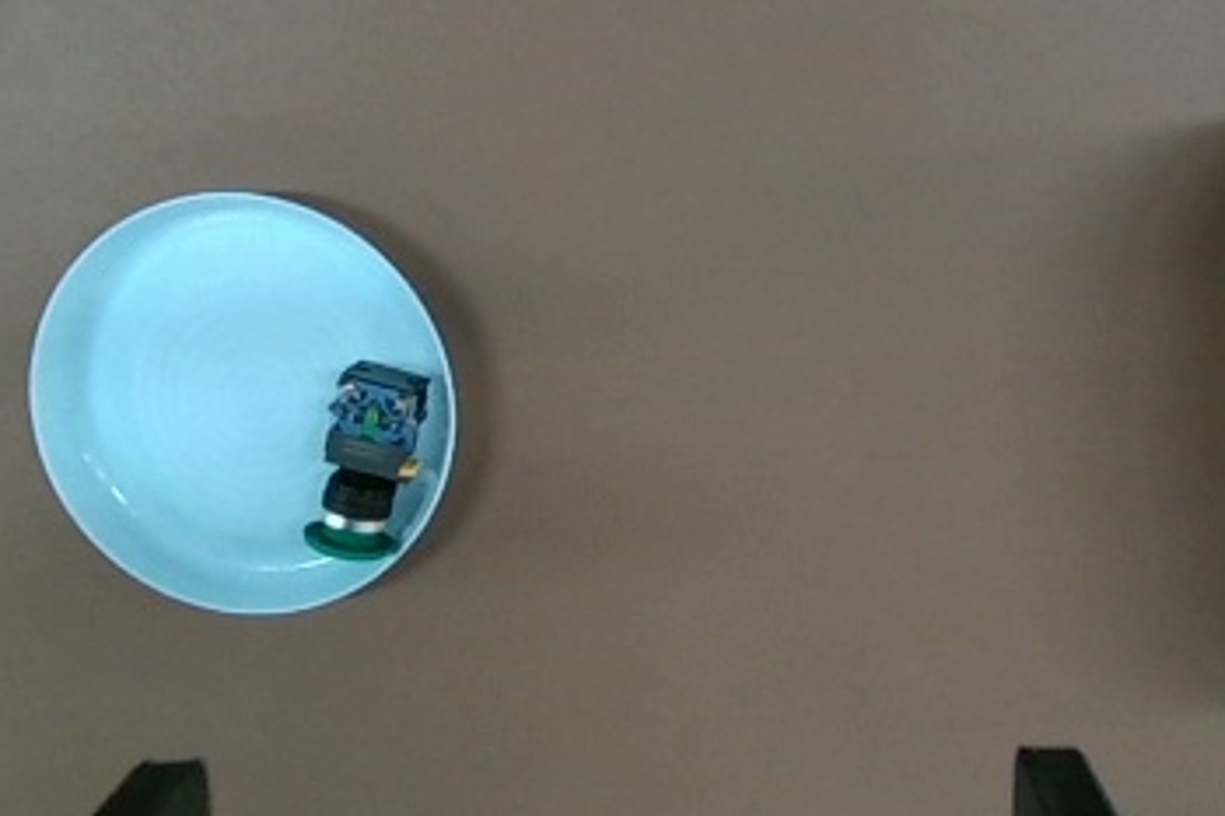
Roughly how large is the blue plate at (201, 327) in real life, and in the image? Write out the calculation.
Physical size ≈ 18.3 cm
Edges: (33, 402), (453, 402)
Apparent size = 453 - 33 = 420 px
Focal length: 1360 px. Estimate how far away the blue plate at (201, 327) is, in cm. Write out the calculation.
Depth = focal length * physical size / apparent size = 1360 * 18.3 / 420 = 59.3 cm
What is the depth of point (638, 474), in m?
0.587
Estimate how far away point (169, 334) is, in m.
0.589
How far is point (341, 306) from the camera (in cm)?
58.1
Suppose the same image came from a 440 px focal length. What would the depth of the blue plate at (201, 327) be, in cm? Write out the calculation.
Depth = focal length * physical size / apparent size = 440 * 18.3 / 420 = 19.2 cm
